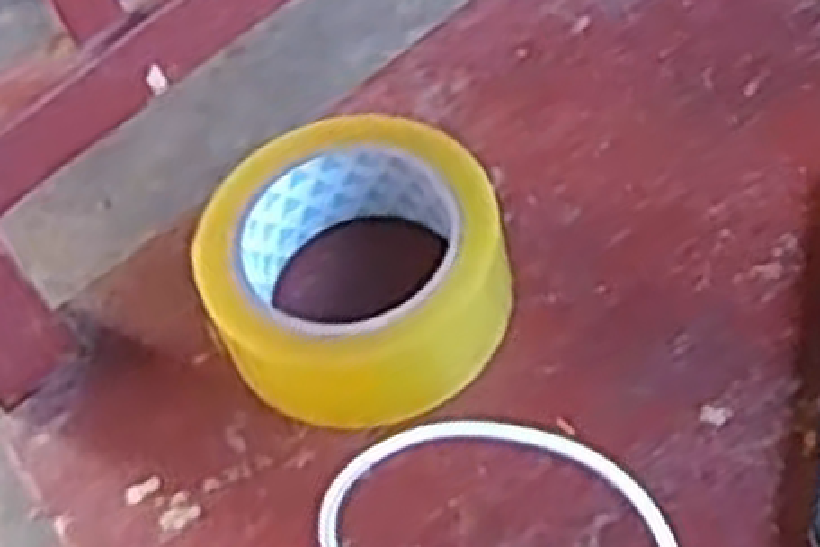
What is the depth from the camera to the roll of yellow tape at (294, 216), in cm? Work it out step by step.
Edge pixels: (192, 272), (512, 272)
Actual span parallel to the image plane ≈ 11.8 cm
Apparent span = 512 - 192 = 320 px
Focal length ≈ 1420 px
Distance = focal length * actual span / apparent span = 1420 * 11.8 / 320 = 52.4 cm
